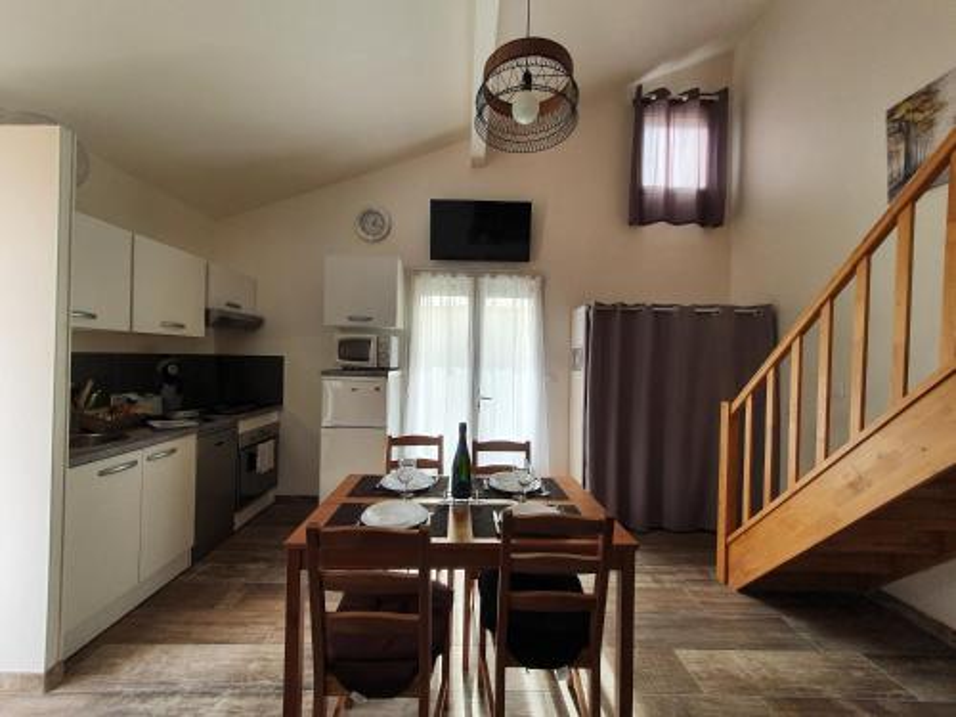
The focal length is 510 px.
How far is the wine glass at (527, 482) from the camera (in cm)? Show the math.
Endpoints: (530, 460), (521, 501)
Physical size: about 18.1 cm
Size in the image = sqrt((530 - 521)^2 + (501 - 460)^2) = 42 px
Distance = focal length * physical size / size in the image = 510 * 18.1 / 42 = 219.8 cm
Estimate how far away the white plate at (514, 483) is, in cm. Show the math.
Endpoints: (488, 482), (541, 482)
Physical size: about 23.1 cm
Size in the image = 541 - 488 = 53 px
Distance = focal length * physical size / size in the image = 510 * 23.1 / 53 = 222.3 cm
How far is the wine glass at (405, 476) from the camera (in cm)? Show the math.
Endpoints: (410, 459), (405, 498)
Physical size: about 17.2 cm
Size in the image = sqrt((410 - 405)^2 + (498 - 459)^2) = 39 px
Distance = focal length * physical size / size in the image = 510 * 17.2 / 39 = 224.9 cm
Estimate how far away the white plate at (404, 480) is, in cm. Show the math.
Endpoints: (378, 482), (437, 479)
Physical size: about 25.0 cm
Size in the image = sqrt((437 - 378)^2 + (482 - 479)^2) = 59 px
Distance = focal length * physical size / size in the image = 510 * 25.0 / 59 = 216.1 cm
